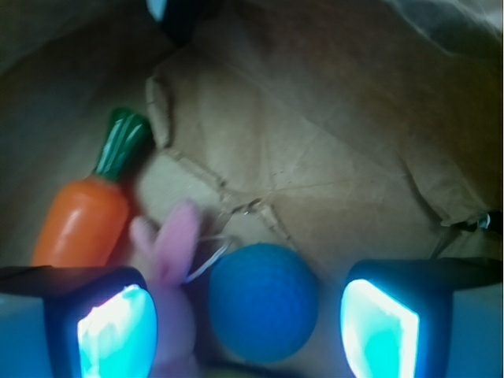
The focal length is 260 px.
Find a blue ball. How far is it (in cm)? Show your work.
Pixel: (263, 287)
Edges: (209, 303), (317, 303)
Span in pixels = 317 − 209 = 108 px
Physical span ≈ 3.6 cm
Depth = focal length × physical span / span in pixels = 260 × 3.6 / 108 = 8.7 cm
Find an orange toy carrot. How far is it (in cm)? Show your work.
Pixel: (83, 227)
Edges: (71, 182), (128, 209)
Span in pixels = √((128 − 71)² + (209 − 182)²) = 63 px
Physical span ≈ 2.4 cm
Depth = focal length × physical span / span in pixels = 260 × 2.4 / 63 = 9.9 cm
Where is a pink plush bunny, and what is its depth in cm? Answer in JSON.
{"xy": [170, 247], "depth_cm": 9.5}
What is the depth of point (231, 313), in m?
0.08
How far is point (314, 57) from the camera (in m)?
0.11
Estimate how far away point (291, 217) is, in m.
0.12
